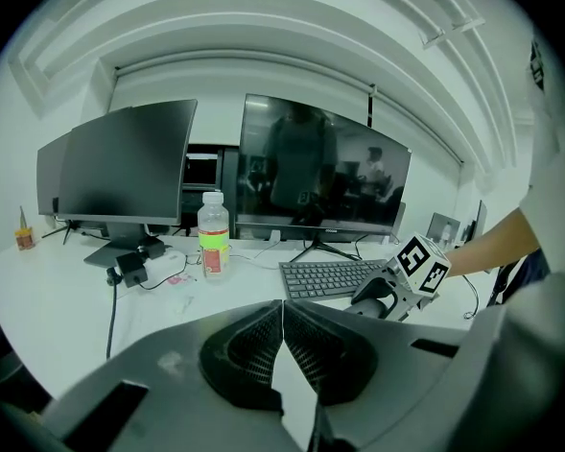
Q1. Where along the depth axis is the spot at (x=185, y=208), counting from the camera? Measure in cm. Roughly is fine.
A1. around 78 cm

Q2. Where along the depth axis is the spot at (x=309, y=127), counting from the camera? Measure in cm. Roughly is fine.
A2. around 34 cm

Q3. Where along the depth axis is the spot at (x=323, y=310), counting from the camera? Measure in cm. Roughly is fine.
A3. around 8 cm

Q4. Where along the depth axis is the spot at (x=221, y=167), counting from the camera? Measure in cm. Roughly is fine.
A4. around 75 cm

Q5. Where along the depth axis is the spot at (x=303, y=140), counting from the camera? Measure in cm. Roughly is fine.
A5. around 35 cm

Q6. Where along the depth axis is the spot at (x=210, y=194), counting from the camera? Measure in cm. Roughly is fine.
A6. around 26 cm

